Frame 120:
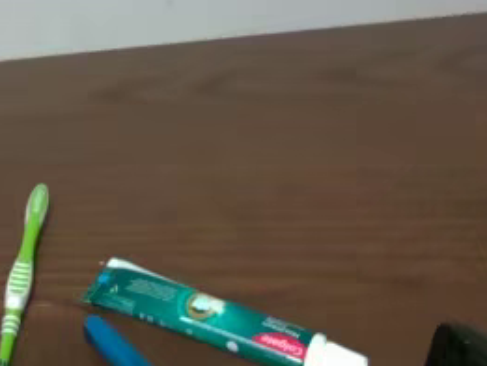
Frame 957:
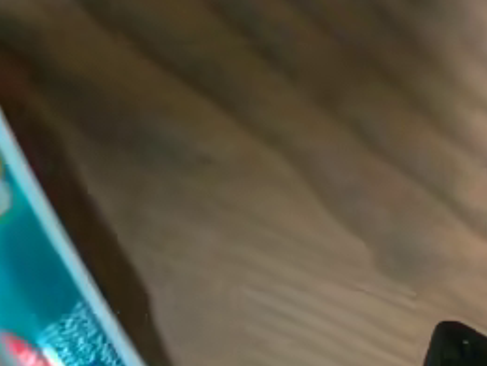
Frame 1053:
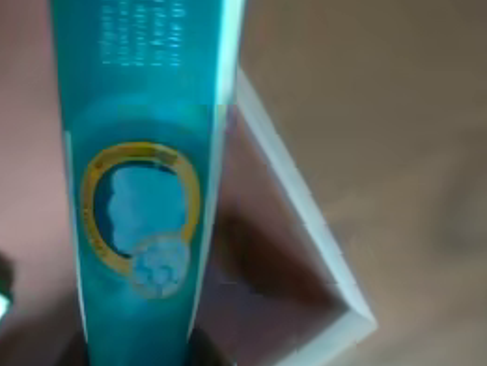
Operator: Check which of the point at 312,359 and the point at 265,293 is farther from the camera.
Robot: point at 265,293
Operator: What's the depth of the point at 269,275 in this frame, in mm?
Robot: 262
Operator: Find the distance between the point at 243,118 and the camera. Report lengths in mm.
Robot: 198
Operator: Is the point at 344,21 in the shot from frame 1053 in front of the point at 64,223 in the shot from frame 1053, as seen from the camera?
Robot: No.
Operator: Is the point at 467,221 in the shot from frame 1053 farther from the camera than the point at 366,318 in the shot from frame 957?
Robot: Yes.
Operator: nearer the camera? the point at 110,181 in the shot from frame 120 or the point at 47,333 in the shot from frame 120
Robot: point at 47,333 in the shot from frame 120
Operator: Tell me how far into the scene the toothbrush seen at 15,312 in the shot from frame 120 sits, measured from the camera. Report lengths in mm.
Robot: 306
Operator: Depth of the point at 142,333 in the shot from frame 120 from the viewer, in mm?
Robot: 307
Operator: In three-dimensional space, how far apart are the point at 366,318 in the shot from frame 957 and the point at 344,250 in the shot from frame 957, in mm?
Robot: 20
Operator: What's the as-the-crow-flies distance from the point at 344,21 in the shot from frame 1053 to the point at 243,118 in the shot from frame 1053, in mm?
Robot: 125
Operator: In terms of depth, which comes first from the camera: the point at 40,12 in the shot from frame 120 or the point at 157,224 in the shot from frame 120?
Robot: point at 157,224 in the shot from frame 120
